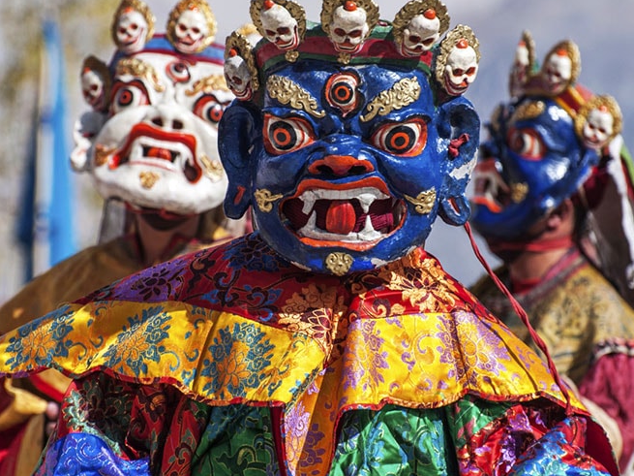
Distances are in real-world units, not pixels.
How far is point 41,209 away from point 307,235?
7722mm

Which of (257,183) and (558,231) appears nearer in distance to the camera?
(257,183)

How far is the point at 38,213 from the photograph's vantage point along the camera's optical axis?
14.0 metres

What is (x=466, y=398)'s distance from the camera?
6.33 metres

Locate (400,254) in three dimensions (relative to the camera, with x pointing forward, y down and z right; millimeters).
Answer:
(6404, 36, 181)

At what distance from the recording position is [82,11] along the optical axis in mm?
30419

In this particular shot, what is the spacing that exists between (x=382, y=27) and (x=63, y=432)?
1.13 meters

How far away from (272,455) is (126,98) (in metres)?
2.52

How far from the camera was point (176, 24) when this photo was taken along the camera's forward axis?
28.7 feet

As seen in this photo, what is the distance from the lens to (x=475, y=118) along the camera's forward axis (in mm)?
6618

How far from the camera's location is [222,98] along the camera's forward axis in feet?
28.3

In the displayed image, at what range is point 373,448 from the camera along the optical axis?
6.29m

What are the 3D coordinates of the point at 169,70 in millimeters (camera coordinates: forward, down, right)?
(8678, -494, -434)

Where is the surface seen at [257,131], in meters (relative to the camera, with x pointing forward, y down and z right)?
(6.67, -0.24, -0.13)

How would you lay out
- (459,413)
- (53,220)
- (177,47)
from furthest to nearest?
1. (53,220)
2. (177,47)
3. (459,413)

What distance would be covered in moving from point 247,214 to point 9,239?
23.8m

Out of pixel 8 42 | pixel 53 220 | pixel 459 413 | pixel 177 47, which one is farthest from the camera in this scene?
pixel 8 42

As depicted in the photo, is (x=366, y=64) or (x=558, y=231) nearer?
(x=366, y=64)

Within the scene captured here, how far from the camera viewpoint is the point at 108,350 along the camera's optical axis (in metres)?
6.52

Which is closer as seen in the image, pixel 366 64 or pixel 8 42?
pixel 366 64

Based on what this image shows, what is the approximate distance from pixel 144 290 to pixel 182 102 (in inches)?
77.7

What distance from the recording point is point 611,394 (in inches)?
364

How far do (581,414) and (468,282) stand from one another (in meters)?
4.00
